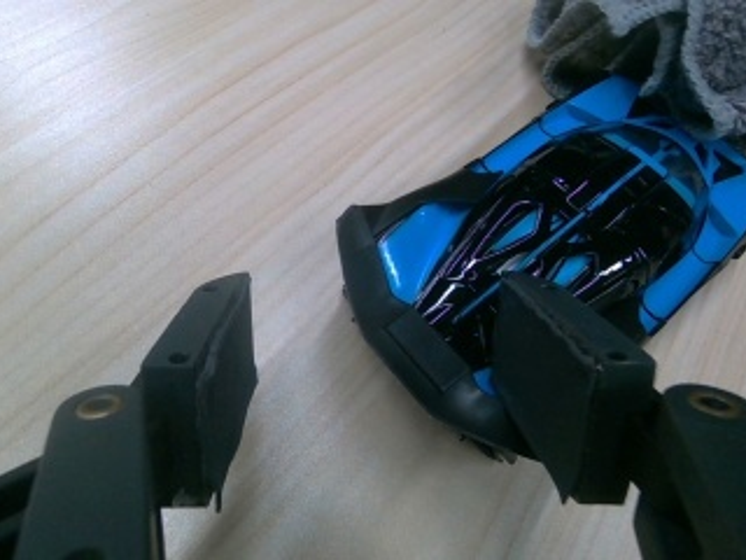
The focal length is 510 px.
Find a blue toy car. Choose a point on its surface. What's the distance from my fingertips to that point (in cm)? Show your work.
Where the fingertips would meet: at (369, 313), depth ≈ 11.4 cm
Blue toy car: at (611, 206), depth ≈ 13.2 cm
Ahead = object depth - fingertip depth = 13.2 - 11.4 = 1.8 cm
Right of the fingertips ≈ 6.5 cm
Down from the fingertips ≈ -2.7 cm
Total distance = √(ahead² + right² + down²) = √(1.8² + 6.5² + (-2.7)²) = 7.3 cm
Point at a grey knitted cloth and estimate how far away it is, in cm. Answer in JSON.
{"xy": [723, 54], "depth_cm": 15.3}
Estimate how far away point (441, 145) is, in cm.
17.5
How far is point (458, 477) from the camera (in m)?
0.122
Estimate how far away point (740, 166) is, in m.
0.152
